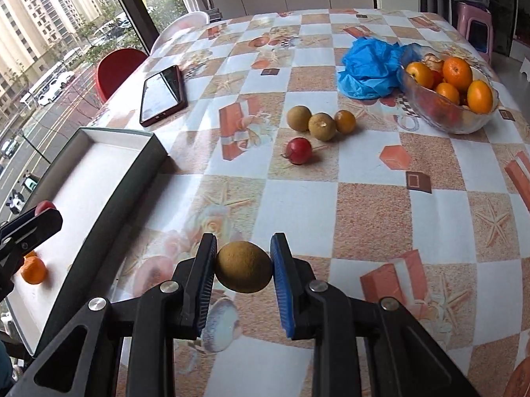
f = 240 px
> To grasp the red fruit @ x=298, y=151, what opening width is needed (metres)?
0.025
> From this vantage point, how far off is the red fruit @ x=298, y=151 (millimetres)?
203
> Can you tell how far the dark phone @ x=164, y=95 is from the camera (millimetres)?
357
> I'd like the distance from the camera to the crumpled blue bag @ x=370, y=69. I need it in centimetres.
22.8
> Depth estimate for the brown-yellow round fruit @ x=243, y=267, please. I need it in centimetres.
10.1
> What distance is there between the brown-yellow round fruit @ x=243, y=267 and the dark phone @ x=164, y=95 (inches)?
13.2
